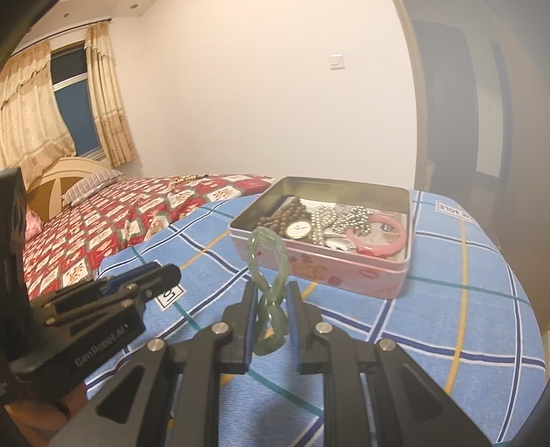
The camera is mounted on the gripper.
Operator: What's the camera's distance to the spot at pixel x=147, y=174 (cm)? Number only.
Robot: 199
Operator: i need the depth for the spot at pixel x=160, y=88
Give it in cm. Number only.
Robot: 157
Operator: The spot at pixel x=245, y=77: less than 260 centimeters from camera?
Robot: Yep.
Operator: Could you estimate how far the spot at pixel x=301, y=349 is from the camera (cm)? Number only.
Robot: 7
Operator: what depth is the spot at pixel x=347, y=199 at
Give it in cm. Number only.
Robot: 29
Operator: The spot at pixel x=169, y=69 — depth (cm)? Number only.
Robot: 138
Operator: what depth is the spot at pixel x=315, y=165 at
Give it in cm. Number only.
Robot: 131
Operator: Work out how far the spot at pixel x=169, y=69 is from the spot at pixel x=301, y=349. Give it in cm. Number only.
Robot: 230
